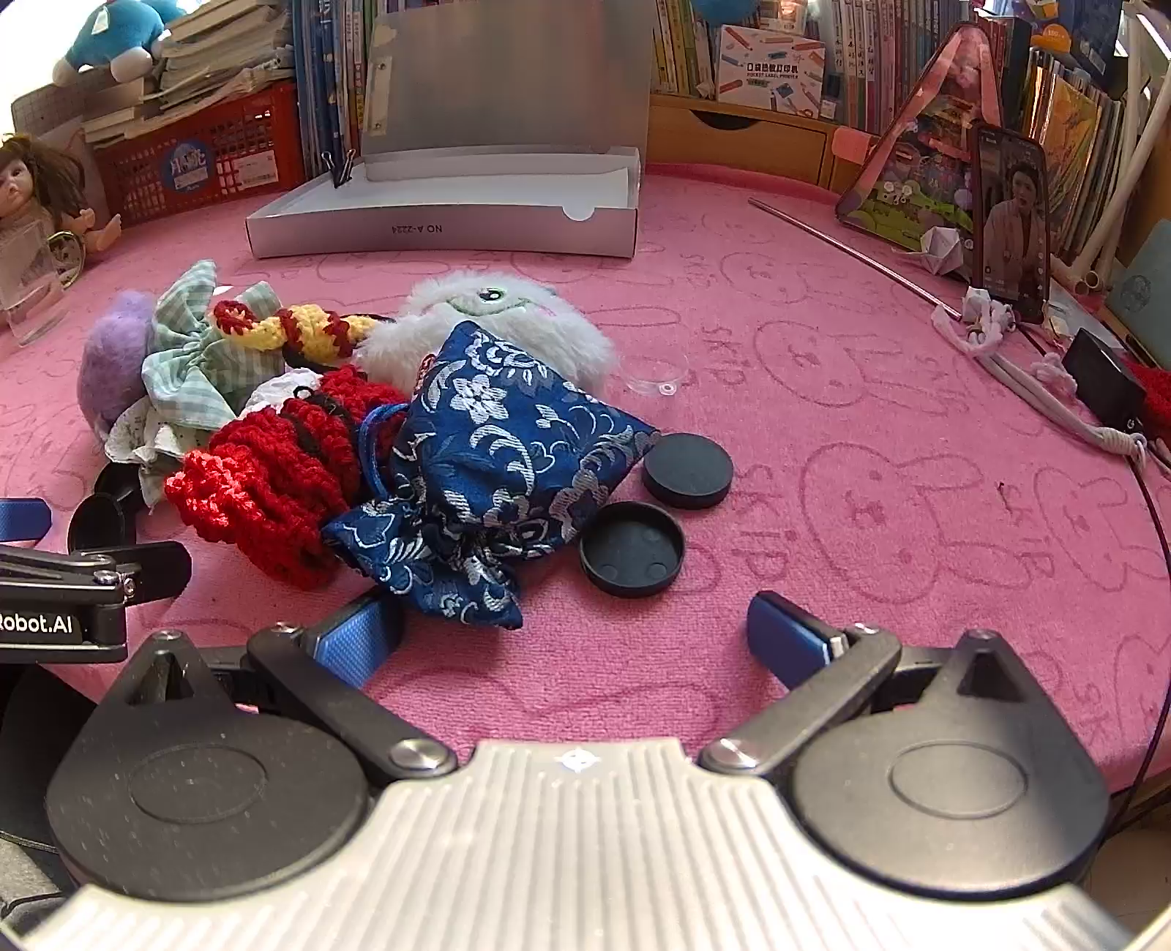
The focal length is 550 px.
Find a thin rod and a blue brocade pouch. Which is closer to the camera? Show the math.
Thin rod: pixel (841, 246), depth ≈ 39.8 cm
Blue brocade pouch: pixel (506, 468), depth ≈ 15.2 cm
Comparison: 15.2 < 39.8
Answer: blue brocade pouch
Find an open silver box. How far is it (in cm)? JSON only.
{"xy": [446, 213], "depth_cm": 32.9}
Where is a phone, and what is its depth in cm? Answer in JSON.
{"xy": [1013, 227], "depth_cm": 30.8}
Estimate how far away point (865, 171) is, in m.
0.406
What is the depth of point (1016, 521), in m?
0.184
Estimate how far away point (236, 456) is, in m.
0.131
